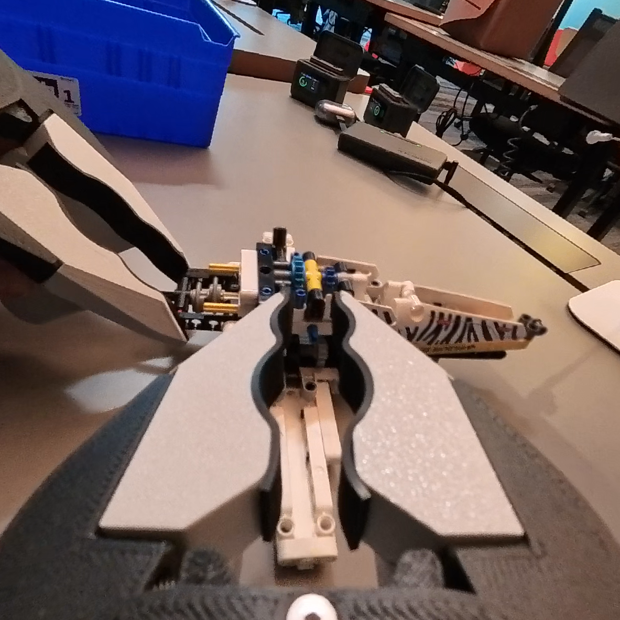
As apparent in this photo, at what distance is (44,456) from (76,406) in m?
0.025

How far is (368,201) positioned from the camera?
0.453m

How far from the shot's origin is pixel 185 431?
7.9 centimetres

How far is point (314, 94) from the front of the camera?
0.642 meters

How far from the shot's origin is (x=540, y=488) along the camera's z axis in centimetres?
6.8

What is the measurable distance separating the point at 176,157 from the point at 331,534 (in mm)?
355

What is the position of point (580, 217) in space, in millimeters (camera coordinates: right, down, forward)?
(1975, -657, 3096)

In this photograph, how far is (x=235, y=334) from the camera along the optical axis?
0.108 meters

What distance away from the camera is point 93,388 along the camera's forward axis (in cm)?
19.6

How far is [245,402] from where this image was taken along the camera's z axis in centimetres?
8.6

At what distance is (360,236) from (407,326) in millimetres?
177

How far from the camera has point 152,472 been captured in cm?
7.1

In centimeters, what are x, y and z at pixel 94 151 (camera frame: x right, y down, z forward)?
(-10.1, -7.3, 20.4)

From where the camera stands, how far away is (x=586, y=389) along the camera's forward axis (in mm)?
306

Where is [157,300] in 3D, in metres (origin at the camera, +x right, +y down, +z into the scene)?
(-0.067, -0.003, 0.186)
